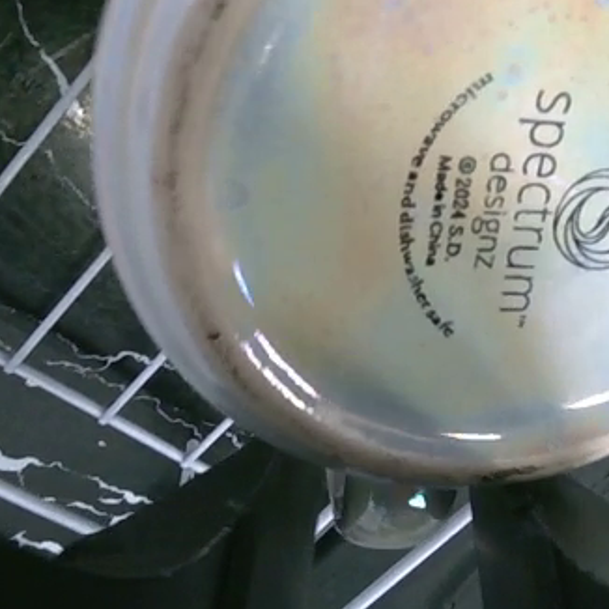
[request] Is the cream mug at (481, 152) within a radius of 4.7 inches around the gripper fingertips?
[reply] Yes
